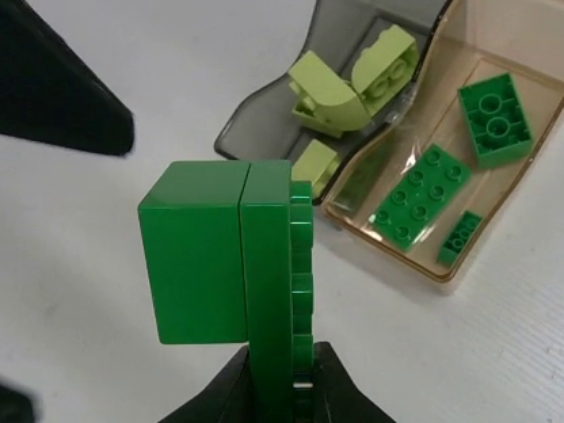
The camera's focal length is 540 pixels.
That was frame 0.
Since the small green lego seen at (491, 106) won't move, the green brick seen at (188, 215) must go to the right in the image to meet it.
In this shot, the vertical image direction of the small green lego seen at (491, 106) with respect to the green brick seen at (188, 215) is up.
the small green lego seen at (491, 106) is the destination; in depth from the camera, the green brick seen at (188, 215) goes farther
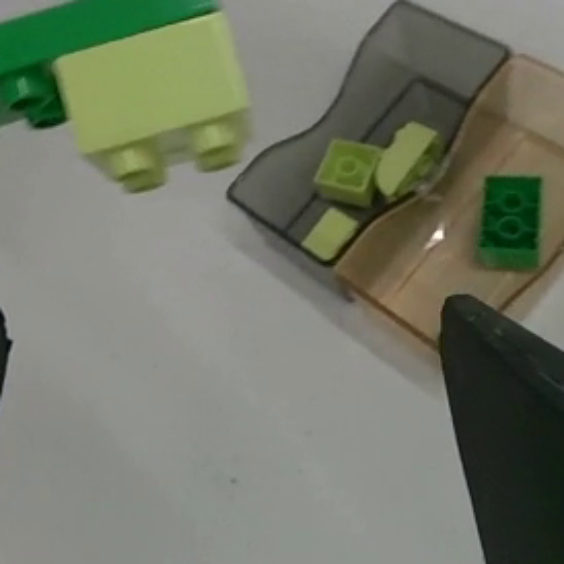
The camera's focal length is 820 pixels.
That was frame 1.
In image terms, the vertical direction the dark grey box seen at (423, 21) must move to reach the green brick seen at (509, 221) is down.
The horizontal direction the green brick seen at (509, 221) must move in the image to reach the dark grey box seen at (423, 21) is left.
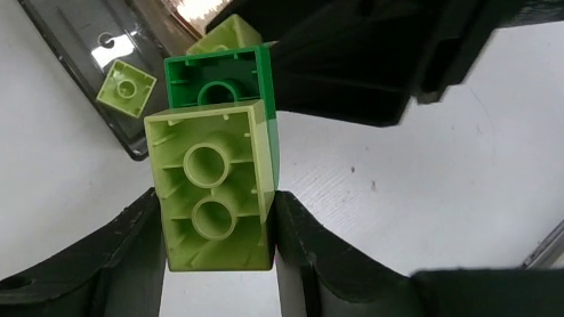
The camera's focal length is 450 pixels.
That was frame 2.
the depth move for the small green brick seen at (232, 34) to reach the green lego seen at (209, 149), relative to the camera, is closer
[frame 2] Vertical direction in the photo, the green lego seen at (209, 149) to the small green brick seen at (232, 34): up.
